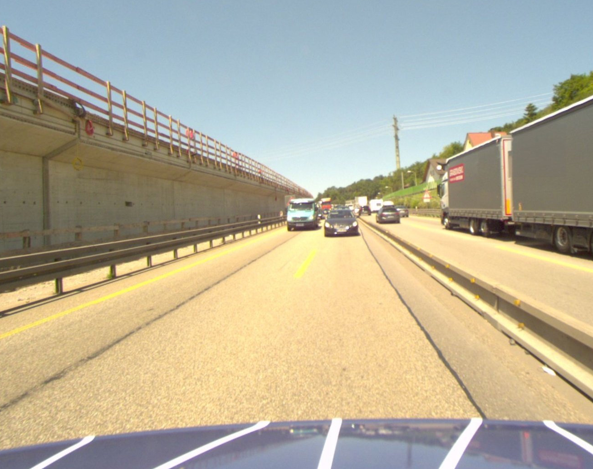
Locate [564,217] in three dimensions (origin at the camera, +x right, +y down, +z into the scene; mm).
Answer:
(7295, -446, 10506)

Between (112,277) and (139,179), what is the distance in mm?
10114

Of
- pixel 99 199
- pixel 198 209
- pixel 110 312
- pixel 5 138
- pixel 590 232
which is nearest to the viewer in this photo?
pixel 110 312

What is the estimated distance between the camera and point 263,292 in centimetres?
859

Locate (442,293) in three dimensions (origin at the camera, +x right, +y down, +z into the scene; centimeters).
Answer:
(279, 111, 762)

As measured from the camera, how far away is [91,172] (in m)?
16.4

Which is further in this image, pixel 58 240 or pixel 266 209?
pixel 266 209

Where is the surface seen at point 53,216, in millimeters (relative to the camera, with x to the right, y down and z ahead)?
(-7791, -615, 14345)

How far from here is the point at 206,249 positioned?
19.2 metres

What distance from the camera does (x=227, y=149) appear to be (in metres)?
30.7

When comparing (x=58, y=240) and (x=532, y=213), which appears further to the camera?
(x=58, y=240)

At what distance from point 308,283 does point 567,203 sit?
7279 millimetres

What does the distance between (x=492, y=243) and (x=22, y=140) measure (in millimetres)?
16068

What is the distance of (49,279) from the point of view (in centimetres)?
844

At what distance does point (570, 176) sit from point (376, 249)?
7.12m

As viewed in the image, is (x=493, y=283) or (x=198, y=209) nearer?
(x=493, y=283)

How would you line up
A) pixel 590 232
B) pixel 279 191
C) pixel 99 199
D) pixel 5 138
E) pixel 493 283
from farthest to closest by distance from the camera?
pixel 279 191 → pixel 99 199 → pixel 5 138 → pixel 590 232 → pixel 493 283

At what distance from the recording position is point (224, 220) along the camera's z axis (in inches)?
1310

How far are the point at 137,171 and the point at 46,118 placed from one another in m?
6.55

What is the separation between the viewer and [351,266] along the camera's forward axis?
11650 mm

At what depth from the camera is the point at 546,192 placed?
37.8 ft

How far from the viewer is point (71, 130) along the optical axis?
45.2 ft

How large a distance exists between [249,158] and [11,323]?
31.6 m
